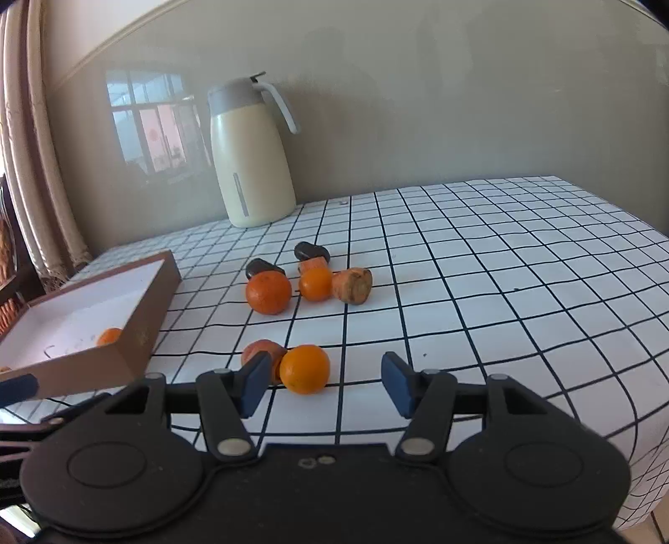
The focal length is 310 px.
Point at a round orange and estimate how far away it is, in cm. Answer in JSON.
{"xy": [305, 365], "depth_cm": 18.6}
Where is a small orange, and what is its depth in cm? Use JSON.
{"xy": [317, 280], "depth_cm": 28.4}
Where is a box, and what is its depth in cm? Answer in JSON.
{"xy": [124, 306], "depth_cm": 36.2}
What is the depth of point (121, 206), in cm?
66.2
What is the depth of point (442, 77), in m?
0.482
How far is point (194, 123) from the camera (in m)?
0.563
